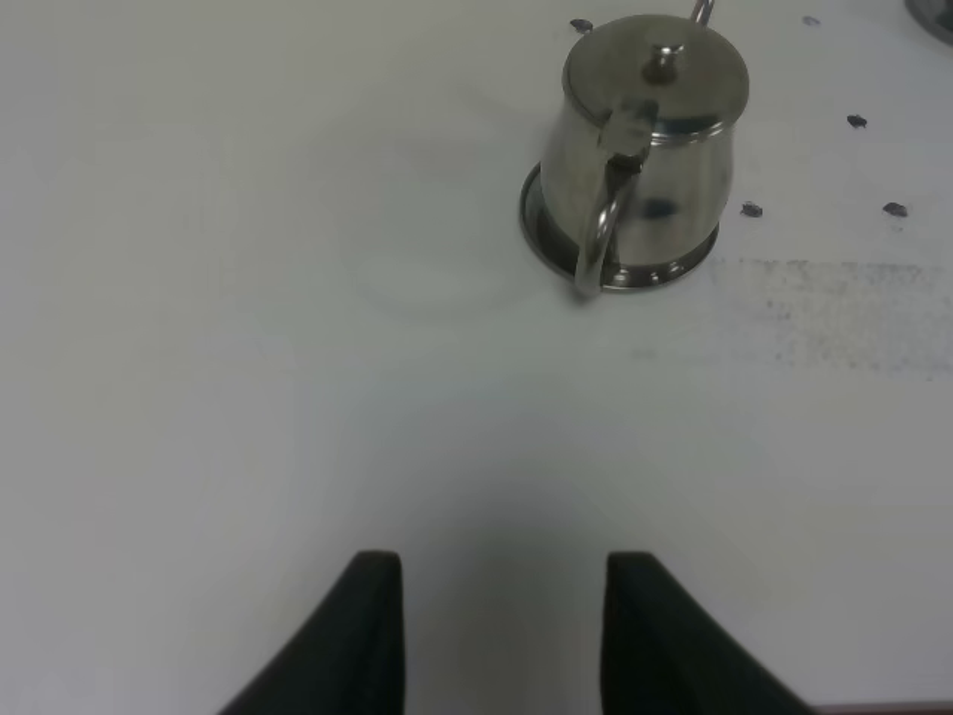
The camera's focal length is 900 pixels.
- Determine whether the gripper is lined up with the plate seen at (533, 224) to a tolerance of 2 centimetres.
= no
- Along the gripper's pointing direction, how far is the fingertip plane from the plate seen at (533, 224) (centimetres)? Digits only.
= 31.6
